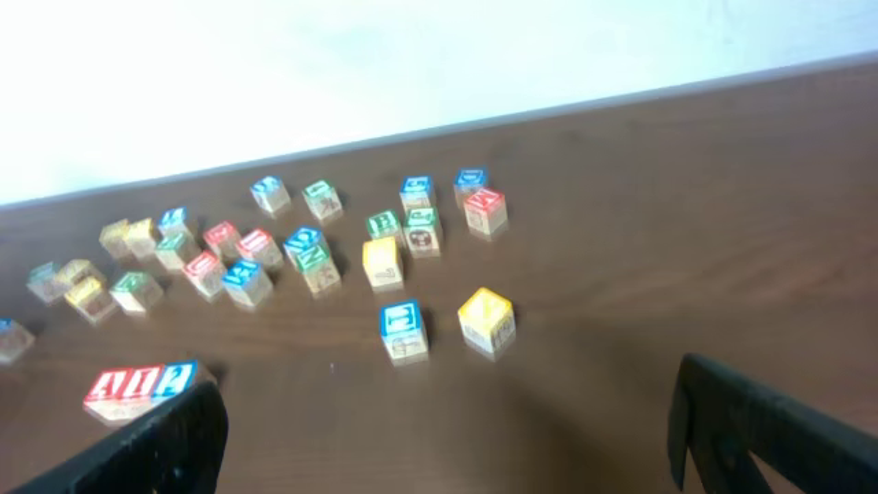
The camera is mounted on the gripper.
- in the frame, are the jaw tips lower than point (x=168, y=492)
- no
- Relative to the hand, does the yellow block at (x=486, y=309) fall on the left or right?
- right
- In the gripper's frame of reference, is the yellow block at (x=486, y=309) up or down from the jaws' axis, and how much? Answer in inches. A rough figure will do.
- 4 inches down
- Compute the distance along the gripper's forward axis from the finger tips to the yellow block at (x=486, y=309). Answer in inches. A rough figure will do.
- around 8 inches
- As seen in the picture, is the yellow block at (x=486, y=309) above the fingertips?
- yes
